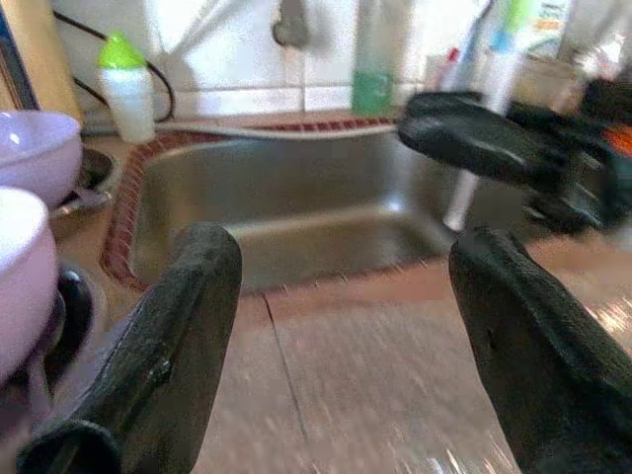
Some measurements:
**Question:** How far away from the viewer does the point at [30, 166] sit? I need it in millimeters.
**Answer:** 251mm.

**Question:** Does the camera see the point at [182, 363] at a greater distance than the point at [307, 53]?
**Answer:** No.

**Question:** How far away from the viewer does the point at [433, 35] sit? I need it in millimeters.
**Answer:** 606mm.

**Question:** Measure the point at [30, 166] to the point at [24, 108], straight line. I need it in millimeters.
**Answer:** 148mm.

**Question:** Kindly provide the distance between the point at [307, 53] and the point at [433, 35]. I need it in millimeters.
**Answer:** 201mm.

**Question:** Depth-wise, which is further back, the point at [248, 217] or the point at [24, 108]?
**Answer:** The point at [248, 217].

**Question:** Give me the range from the camera to the point at [526, 445]. I need it in millimeters.
**Answer:** 69mm.

